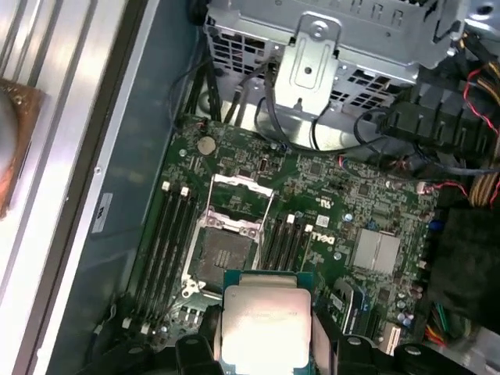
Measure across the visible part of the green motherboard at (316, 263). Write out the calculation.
Real size ≈ 30.5 cm
Edge pixels: (147, 220), (418, 290)
Size in pixels = √((418 - 147)² + (290 - 220)²) = 280 px
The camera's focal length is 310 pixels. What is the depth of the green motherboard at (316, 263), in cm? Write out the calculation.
Distance = focal length · real size / size in pixels = 310 · 30.5 / 280 = 33.8 cm
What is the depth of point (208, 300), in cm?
33.4
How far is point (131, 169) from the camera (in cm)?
25.8
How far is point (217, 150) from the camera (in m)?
0.343
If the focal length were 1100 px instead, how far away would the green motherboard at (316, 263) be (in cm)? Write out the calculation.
Distance = focal length · real size / size in pixels = 1100 · 30.5 / 280 = 119.8 cm
